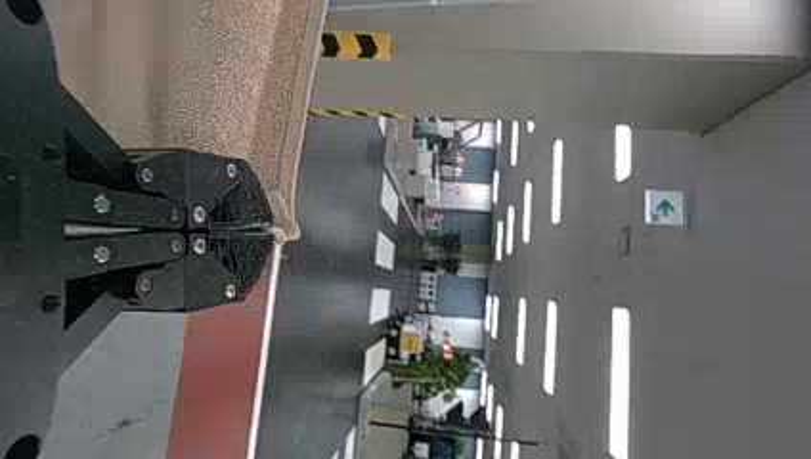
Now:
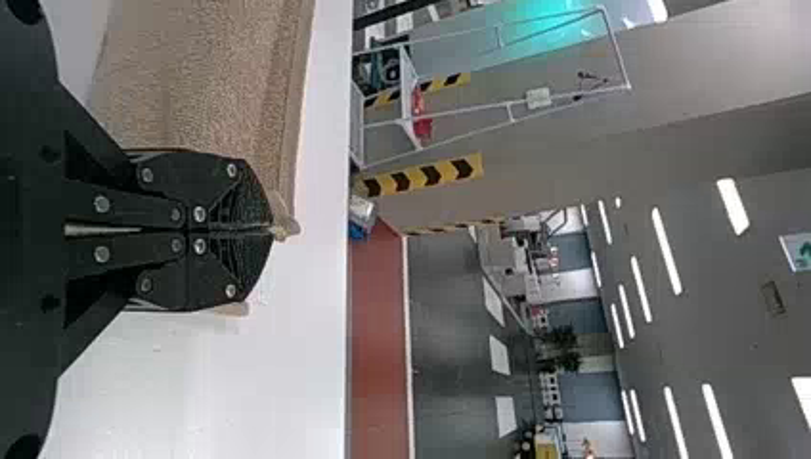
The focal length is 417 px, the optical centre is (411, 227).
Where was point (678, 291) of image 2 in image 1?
[555, 221]
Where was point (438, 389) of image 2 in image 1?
[311, 276]
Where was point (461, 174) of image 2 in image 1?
[364, 53]
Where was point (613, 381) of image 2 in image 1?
[483, 287]
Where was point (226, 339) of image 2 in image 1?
out of view
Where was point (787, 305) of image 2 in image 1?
[632, 249]
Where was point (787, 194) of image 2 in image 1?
[667, 152]
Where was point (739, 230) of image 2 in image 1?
[620, 177]
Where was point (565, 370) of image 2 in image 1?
[445, 271]
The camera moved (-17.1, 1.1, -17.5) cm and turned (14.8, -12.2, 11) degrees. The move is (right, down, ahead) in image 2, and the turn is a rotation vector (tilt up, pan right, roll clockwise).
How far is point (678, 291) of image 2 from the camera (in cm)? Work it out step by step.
In image 1: (555, 221)
Lens distortion: small
Corrected for the turn = (555, 221) rotated by (-14.8, 12.2, -11) degrees = (675, 295)
Disparity in y = 295 − 291 = 4 px, too small to triangulate
Depth ≈ 575.6 cm
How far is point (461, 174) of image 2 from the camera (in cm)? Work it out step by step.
In image 1: (364, 53)
Lens distortion: small
Corrected for the turn = (364, 53) rotated by (-14.8, 12.2, -11) degrees = (433, 173)
Disparity in x = 433 − 461 = -28 px
Pixels from centre = 433 − 411 = 22 px
Depth = (focal length × move right − pixels from centre × move ahead) ÷ disparity = (417 × (-17.1) − 22 × (-17.5)) ÷ (-28) = (-7130.7 − (-385)) ÷ (-28) = -6745.7 ÷ (-28) = 240.9 cm
